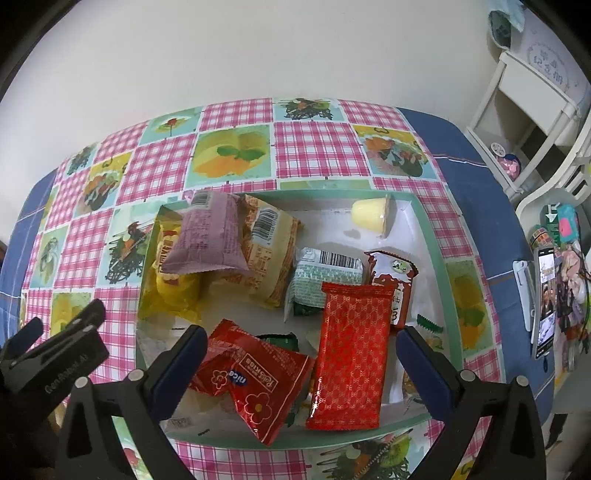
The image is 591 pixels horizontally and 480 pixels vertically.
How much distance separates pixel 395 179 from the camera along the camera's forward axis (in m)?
0.279

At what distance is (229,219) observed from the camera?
0.561 feet

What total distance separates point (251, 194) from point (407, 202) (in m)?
0.179

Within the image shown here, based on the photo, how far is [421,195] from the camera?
0.273 m

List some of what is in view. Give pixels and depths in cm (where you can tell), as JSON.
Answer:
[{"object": "long red pack", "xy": [351, 354], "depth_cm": 15.8}, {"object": "yellow jelly cup", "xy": [371, 216], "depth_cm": 21.7}, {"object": "purple pack", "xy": [210, 236], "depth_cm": 15.1}, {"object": "yellow bag", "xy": [170, 284], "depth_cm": 16.9}, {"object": "stand", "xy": [522, 295]}, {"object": "white shelf", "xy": [528, 96]}]

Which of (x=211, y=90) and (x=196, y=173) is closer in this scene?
(x=196, y=173)

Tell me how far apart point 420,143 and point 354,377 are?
381 millimetres

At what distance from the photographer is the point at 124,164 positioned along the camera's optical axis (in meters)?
0.277

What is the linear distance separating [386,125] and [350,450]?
46.5 centimetres

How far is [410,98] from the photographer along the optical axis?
1.158ft

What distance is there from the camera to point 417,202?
0.230 meters

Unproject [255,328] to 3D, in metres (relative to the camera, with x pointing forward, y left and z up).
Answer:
(0.195, 0.039, -0.061)

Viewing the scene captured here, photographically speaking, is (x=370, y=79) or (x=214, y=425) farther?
(x=370, y=79)

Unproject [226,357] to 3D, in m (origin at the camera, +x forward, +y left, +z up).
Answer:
(0.121, 0.043, -0.058)

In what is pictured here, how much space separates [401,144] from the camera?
1.019 ft

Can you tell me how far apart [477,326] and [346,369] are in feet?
0.592

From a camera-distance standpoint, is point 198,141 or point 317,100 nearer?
point 198,141

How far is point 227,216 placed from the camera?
0.557 feet
